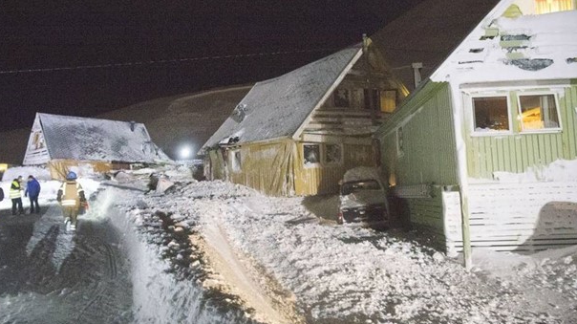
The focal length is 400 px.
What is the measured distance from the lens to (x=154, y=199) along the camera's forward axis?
14.5 meters

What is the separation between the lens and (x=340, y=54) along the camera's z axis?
885 inches

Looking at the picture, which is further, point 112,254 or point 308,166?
point 308,166

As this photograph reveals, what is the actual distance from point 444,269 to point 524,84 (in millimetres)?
4582

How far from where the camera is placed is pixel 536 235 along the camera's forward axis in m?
9.07

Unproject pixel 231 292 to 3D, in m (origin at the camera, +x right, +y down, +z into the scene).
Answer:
(-0.78, 1.79, 5.48)

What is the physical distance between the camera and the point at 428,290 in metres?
7.23

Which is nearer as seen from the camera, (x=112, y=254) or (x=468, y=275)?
(x=468, y=275)

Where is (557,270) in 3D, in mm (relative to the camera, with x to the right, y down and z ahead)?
(4988, 2004, 7594)

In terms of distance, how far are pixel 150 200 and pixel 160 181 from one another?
6128 mm

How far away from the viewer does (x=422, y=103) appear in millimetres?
11412

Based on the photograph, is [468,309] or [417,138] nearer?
[468,309]

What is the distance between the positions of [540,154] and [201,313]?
26.8ft

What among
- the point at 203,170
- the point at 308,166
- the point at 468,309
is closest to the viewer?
the point at 468,309

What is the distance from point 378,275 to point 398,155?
7.81 m

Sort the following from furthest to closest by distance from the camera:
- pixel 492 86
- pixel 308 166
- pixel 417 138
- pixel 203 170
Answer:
pixel 203 170 → pixel 308 166 → pixel 417 138 → pixel 492 86

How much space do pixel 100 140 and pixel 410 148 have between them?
32.9 meters

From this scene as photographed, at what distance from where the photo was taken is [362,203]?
12860 mm

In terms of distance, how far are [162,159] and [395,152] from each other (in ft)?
101

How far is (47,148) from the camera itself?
109 feet

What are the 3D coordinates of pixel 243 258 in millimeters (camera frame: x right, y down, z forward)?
(-1017, 2159, 8971)

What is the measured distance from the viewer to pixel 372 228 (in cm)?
1252

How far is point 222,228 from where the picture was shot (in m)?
11.1
